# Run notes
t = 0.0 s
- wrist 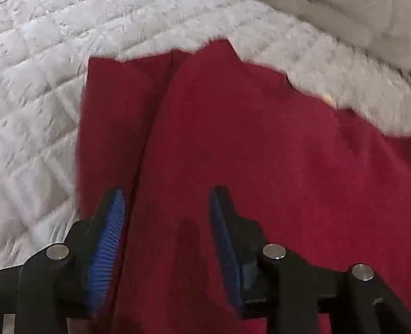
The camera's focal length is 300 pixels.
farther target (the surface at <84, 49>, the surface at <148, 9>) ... The surface at <148, 9>.
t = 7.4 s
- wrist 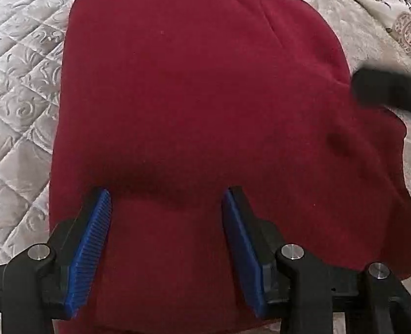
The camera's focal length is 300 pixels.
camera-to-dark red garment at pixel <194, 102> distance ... 13 cm.
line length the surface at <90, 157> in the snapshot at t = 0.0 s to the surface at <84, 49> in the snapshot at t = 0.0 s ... 10 cm.
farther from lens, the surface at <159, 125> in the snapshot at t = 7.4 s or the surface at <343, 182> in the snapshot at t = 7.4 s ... The surface at <343, 182> in the snapshot at t = 7.4 s.
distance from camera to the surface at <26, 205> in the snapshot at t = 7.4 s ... 15 cm.
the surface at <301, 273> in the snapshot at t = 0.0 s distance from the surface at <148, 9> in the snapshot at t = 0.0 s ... 26 cm.
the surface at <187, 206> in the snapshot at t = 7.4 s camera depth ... 12 cm.
